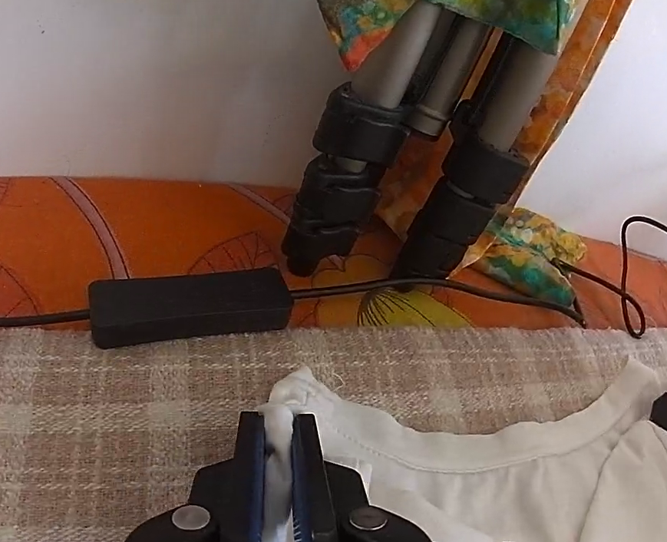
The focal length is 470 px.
pixel [40, 433] observed depth:
110 mm.
depth of pixel [545, 20]:
108 mm.
d(pixel [450, 188], pixel [653, 393]):
159 mm.
pixel [235, 153] or pixel [450, 188] nearer camera:
Pixel [450, 188].
pixel [539, 535] depth value:
131 mm.
distance camera to pixel [653, 393]:
201 mm.
pixel [225, 73] observed depth:
175 mm.
